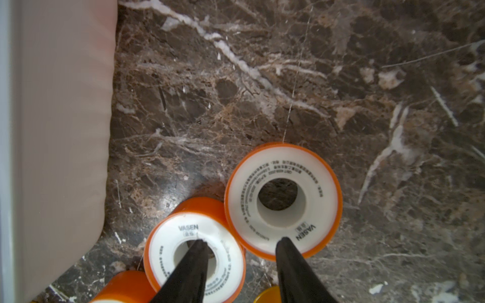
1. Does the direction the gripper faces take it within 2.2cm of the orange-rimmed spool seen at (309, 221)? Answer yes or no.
no
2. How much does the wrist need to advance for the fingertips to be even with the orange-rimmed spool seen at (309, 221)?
1.8cm
